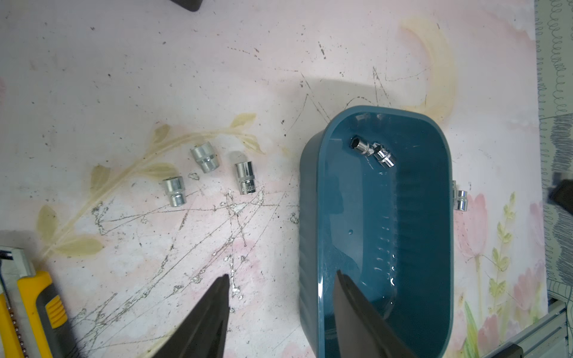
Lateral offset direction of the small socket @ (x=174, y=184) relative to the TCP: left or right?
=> Pretty sure it's left.
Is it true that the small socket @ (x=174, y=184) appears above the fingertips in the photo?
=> Yes.
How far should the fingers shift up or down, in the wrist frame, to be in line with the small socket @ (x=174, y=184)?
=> Approximately 4 millimeters up.
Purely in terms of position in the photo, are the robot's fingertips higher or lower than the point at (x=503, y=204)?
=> In the photo, the robot's fingertips appear lower than the point at (x=503, y=204).
